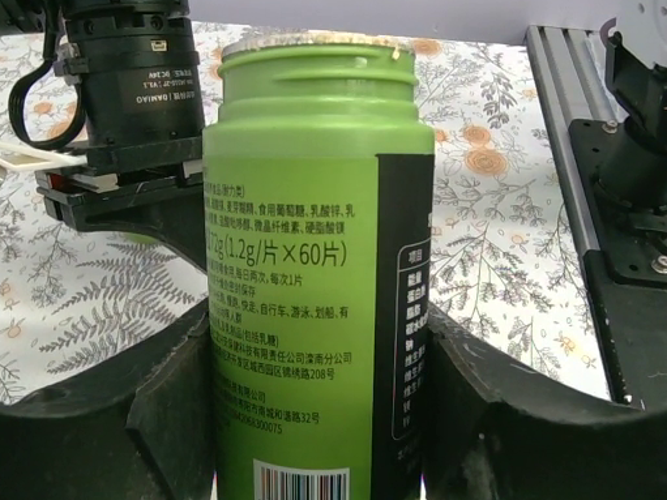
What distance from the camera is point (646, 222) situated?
40.5 cm

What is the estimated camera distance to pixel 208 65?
577mm

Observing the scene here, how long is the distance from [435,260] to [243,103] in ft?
1.053

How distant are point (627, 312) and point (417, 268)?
1.083 ft

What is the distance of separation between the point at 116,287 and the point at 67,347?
5.4cm

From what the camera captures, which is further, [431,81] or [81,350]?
[431,81]

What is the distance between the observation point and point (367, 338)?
95 millimetres

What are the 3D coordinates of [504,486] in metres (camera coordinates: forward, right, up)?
(0.069, 0.023, -0.032)

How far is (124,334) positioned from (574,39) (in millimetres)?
621

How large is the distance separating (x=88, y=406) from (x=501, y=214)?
40.7 cm

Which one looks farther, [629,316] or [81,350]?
[629,316]

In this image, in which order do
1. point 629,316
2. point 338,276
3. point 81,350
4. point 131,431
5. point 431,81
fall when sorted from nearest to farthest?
point 131,431, point 338,276, point 81,350, point 629,316, point 431,81

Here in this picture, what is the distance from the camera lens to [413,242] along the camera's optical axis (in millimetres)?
98

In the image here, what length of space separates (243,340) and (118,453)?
3.4cm

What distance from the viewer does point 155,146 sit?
0.219 m

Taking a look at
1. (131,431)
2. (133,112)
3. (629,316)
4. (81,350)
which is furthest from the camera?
(629,316)

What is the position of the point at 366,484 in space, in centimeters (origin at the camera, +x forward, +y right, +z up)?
(10.0, 0.6, -4.6)

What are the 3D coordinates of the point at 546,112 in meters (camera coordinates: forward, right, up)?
(0.531, 0.222, 0.144)

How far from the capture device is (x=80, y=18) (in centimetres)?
20.9

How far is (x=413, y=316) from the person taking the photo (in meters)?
0.101

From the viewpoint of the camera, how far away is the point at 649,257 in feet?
1.273

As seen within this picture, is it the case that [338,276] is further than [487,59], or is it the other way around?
[487,59]

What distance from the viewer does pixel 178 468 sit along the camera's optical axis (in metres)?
0.094
